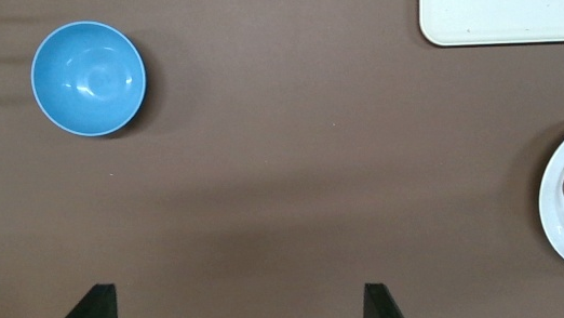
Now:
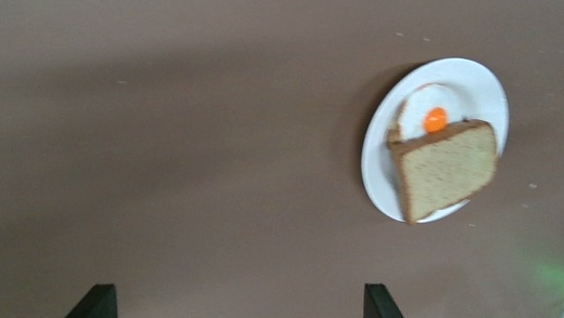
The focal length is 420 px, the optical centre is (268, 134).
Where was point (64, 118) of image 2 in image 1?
[290, 150]
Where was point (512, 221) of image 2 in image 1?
out of view
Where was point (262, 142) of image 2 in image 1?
[440, 181]
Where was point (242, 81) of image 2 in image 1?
[424, 128]
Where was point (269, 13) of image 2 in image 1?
[448, 74]
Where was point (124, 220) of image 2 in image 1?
[324, 237]
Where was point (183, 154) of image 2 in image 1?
[374, 186]
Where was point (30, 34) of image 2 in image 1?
[276, 90]
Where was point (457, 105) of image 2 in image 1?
out of view
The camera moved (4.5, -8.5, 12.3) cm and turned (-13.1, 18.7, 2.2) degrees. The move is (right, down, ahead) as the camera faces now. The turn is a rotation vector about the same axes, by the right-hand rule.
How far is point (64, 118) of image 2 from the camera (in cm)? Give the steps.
Match in image 1: (290, 150)
Lens distortion: small
Corrected for the turn = (290, 150) rotated by (13.1, -18.7, -2.2) degrees = (147, 53)
Shift in x = 147 - 64 = 83 px
Pixels from centre = 147 - 268 = -121 px
Depth = (focal length × move right - pixels from centre × move ahead) / shift = (420 × 4.5 - (-121) × 12.3) / 83 = (1890 - (-1488.3)) / 83 = 3378.3 / 83 = 40.7 cm
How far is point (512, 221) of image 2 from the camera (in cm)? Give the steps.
Match in image 1: out of view, so can't triangulate
Estimated depth ≈ 67.8 cm
